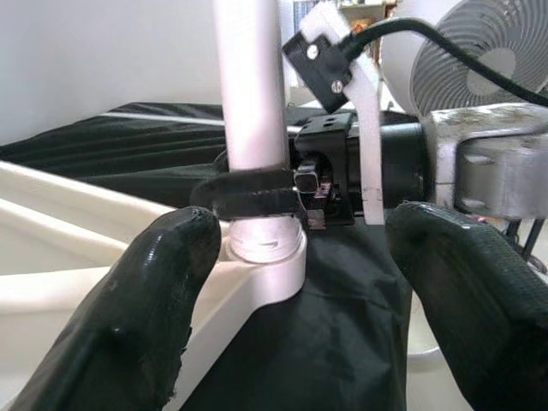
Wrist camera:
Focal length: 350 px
So how far away from us is the surface at (x=467, y=237) in this picture? (in cm)

About 6.9 centimeters.

In the actual world, the surface at (x=228, y=209) is how far from the surface at (x=222, y=20)? (in cm)

About 9.6 centimeters.

Is the distance from the camera to the surface at (x=162, y=296) smaller than the distance from the camera to the surface at (x=222, y=20)?

Yes.

what depth is the surface at (x=228, y=209) at
(in cm)

About 19.6 centimeters.

How far off is the surface at (x=320, y=304) from whoever took this picture? (in cm)

About 24.6 centimeters.

